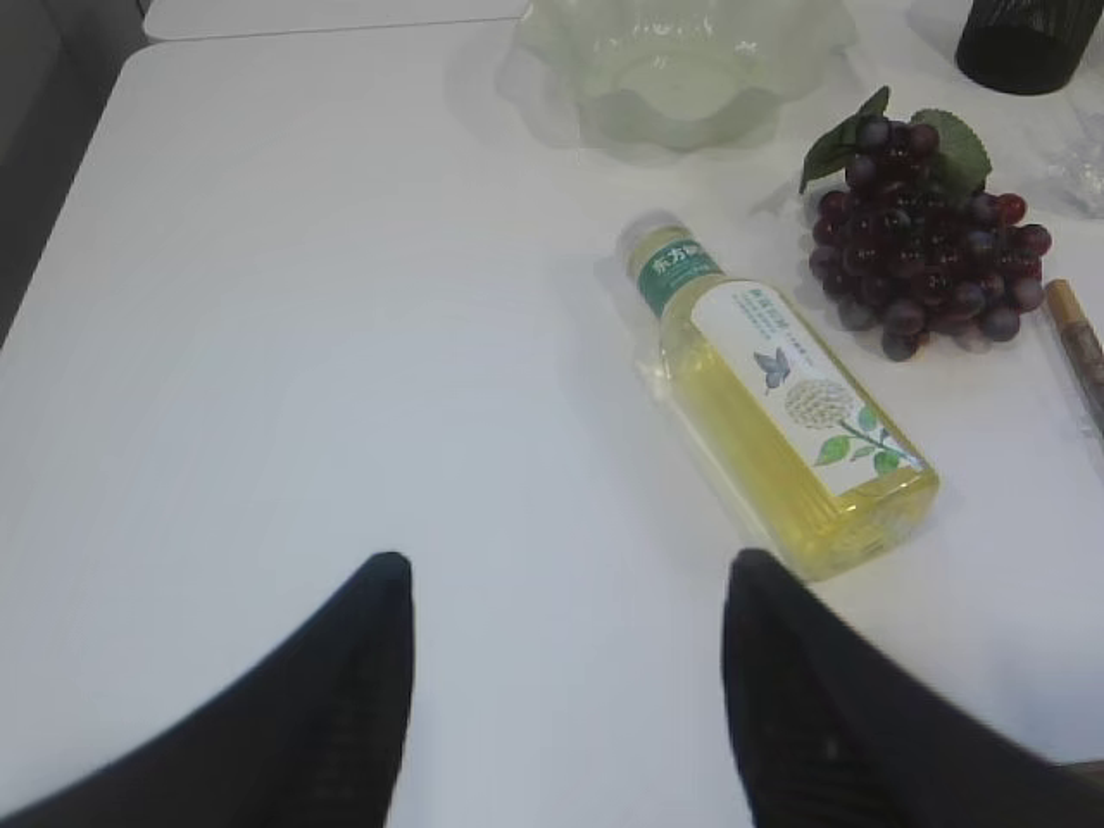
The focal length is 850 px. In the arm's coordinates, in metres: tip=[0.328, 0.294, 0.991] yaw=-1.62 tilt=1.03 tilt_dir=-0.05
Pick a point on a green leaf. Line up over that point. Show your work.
Green leaf: at (959, 168)
Where the gripper would land: below the picture
Gap right in the picture ≈ 0.221 m
Gap up in the picture ≈ 0.339 m
Picture right, in the arm's axes = (cos(yaw), sin(yaw)) = (cos(-1.62), sin(-1.62)) = (-0.049, -0.999)
Picture up, in the arm's axes = (-sin(yaw), cos(yaw)) = (0.999, -0.049)
Move = gap right × picture right + gap up × picture up = 0.221 × (-0.049, -0.999) + 0.339 × (0.999, -0.049) = (0.328, -0.237) m
Goal = tip + move = (0.328, 0.294) + (0.328, -0.237) = (0.656, 0.057) m
Distance to move = √(0.328² + (-0.237)²) = 0.405 m
Already lined up (within 0.02 m)? 0.405 ≥ 0.02, so no
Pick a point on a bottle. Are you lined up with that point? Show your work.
Bottle: at (837, 483)
Where the gripper would land: below the picture
Gap right in the picture ≈ 0.108 m
Gap up in the picture ≈ 0.127 m
Picture right, in the arm's axes = (cos(yaw), sin(yaw)) = (cos(-1.62), sin(-1.62)) = (-0.049, -0.999)
Picture up, in the arm's axes = (-sin(yaw), cos(yaw)) = (0.999, -0.049)
Move = gap right × picture right + gap up × picture up = 0.108 × (-0.049, -0.999) + 0.127 × (0.999, -0.049) = (0.122, -0.114) m
Goal = tip + move = (0.328, 0.294) + (0.122, -0.114) = (0.450, 0.180) m
Distance to move = √(0.122² + (-0.114)²) = 0.167 m
Lined up (within 0.02 m)? 0.167 ≥ 0.02, so no
